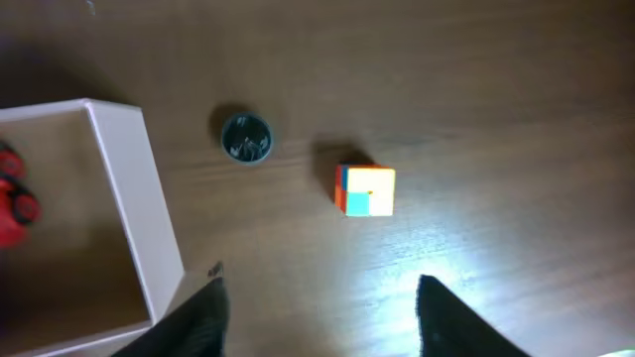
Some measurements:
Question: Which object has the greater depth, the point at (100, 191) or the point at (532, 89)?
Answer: point at (532, 89)

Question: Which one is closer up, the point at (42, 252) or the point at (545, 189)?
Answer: point at (42, 252)

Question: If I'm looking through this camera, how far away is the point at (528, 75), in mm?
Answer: 400

